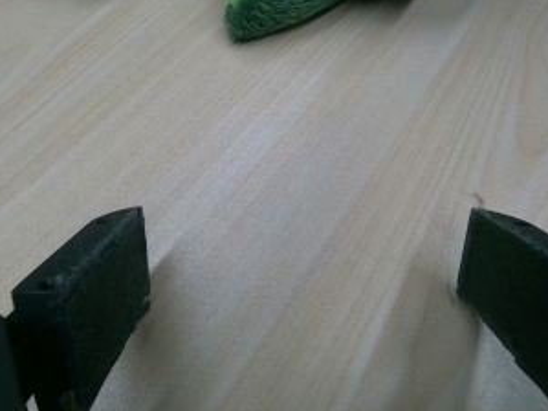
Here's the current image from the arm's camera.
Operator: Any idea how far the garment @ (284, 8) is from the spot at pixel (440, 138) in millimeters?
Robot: 70 mm.
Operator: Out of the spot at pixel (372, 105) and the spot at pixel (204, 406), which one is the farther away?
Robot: The spot at pixel (372, 105).
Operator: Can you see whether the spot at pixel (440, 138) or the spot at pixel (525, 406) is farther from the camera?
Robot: The spot at pixel (440, 138).
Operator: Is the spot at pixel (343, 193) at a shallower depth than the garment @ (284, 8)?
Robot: Yes.
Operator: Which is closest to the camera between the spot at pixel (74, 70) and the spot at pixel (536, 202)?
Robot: The spot at pixel (536, 202).
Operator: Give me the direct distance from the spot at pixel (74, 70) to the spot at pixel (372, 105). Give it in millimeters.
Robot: 104 mm.
